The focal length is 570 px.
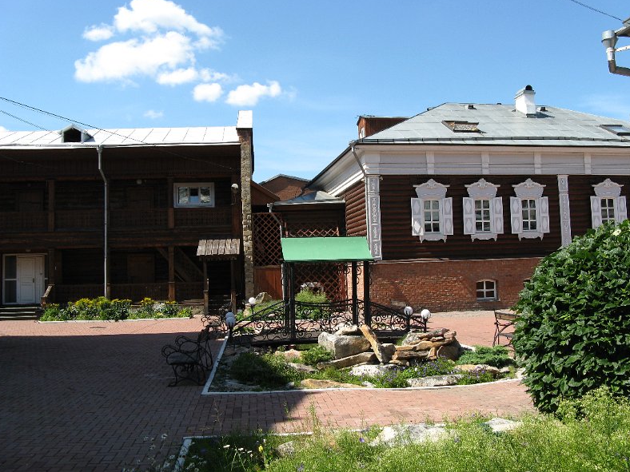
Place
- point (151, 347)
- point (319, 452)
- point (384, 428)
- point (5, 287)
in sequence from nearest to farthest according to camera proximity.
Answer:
point (319, 452) < point (384, 428) < point (151, 347) < point (5, 287)

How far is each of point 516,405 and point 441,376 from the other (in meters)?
1.82

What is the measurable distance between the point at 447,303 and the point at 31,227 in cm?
1626

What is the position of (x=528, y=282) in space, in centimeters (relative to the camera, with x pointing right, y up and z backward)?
(242, -53, -643)

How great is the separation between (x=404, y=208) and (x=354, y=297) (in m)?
6.68

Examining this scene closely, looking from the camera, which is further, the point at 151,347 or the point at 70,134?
the point at 70,134

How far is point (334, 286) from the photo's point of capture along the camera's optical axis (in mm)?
21272

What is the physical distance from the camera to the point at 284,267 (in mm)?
15546

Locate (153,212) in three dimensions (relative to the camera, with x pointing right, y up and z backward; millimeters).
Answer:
(-6463, 958, -22558)

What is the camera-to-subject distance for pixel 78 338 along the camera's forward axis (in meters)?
15.5

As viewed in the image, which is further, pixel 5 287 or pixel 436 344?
pixel 5 287

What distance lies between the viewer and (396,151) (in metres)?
19.1

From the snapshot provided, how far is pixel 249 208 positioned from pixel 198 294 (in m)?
3.91

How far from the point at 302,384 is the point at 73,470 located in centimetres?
425

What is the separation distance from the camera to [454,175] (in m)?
19.7

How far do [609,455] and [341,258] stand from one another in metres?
8.84

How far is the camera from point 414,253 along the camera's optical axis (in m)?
19.3

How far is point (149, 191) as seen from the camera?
78.2 ft

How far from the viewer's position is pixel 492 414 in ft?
22.1

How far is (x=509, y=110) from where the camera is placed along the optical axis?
2365 cm

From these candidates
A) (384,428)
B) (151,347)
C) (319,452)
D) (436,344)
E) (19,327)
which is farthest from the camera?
(19,327)

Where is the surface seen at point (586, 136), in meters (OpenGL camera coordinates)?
(10.18, 3.72, -21.22)

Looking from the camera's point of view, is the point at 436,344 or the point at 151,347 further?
the point at 151,347
